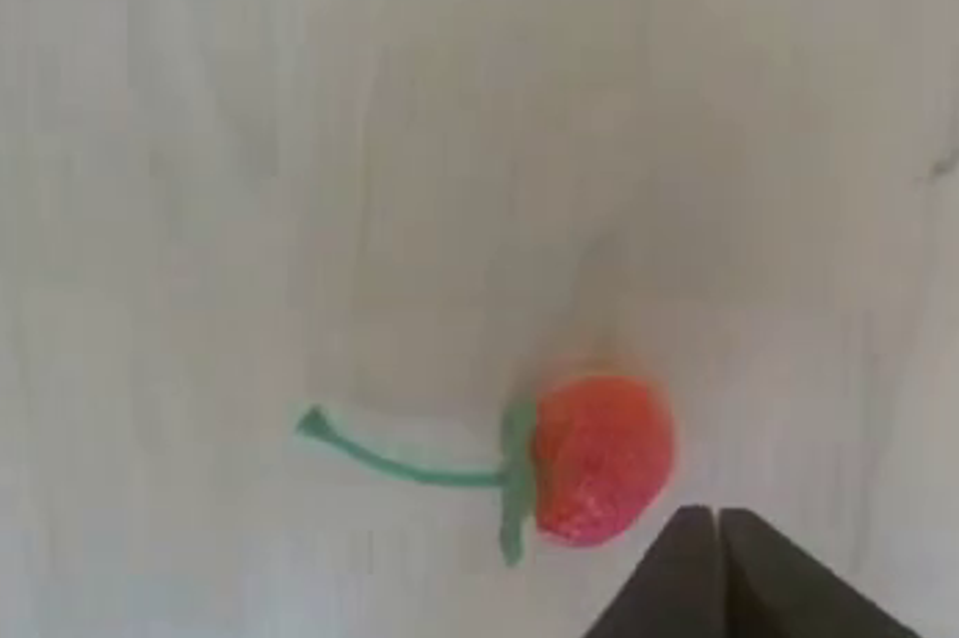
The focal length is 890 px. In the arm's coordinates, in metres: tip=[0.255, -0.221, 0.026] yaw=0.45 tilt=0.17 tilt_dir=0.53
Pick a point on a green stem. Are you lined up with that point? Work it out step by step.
Green stem: at (518, 479)
Spot straight below the gripper: (652, 469)
Offset right in the picture ≈ -0.020 m
Offset up in the picture ≈ -0.005 m
Picture right, in the arm's axes = (cos(yaw), sin(yaw)) = (cos(0.45), sin(0.45)) = (0.900, 0.435)
Picture up, in the arm's axes = (-sin(yaw), cos(yaw)) = (-0.435, 0.900)
Move = offset right × picture right + offset up × picture up = -0.020 × (0.900, 0.435) + (-0.005) × (-0.435, 0.900) = (-0.016, -0.013) m
New position = tip + move = (0.255, -0.221) + (-0.016, -0.013) = (0.239, -0.234) m
Length of the move = √((-0.016)² + (-0.013)²) = 0.021 m
Lined up (within 0.02 m)? 0.021 ≥ 0.02, so no
